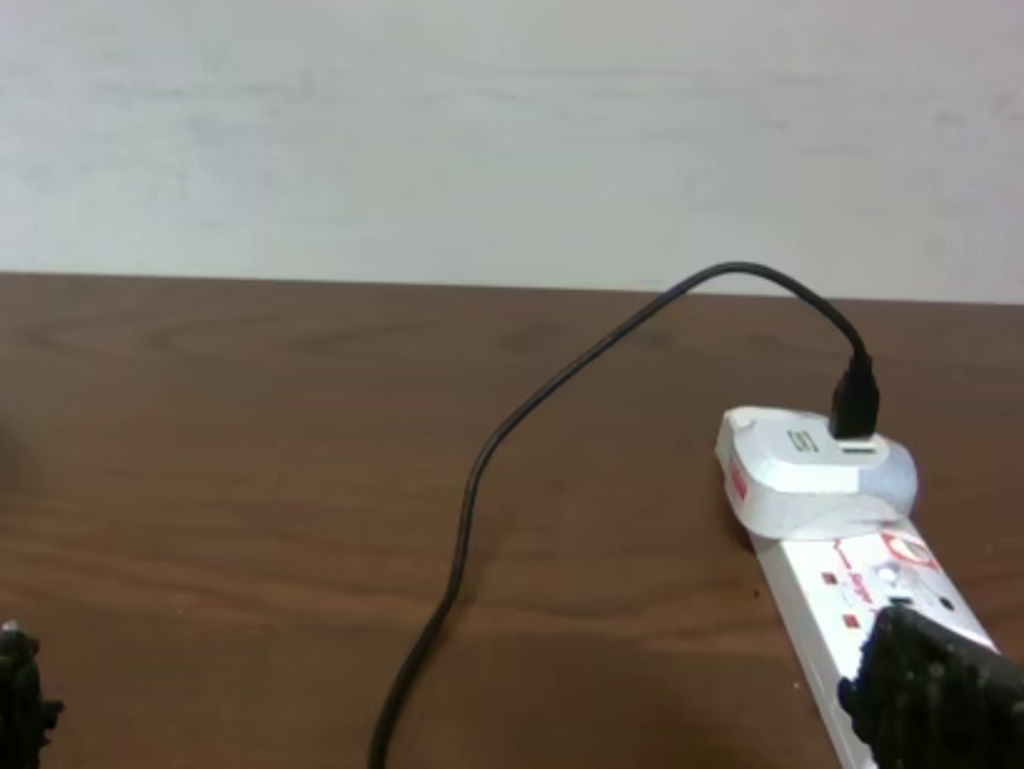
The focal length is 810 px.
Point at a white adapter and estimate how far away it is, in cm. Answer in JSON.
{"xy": [822, 488], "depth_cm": 31.6}
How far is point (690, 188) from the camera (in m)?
0.544
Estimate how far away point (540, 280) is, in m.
0.589
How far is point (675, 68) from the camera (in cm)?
51.0
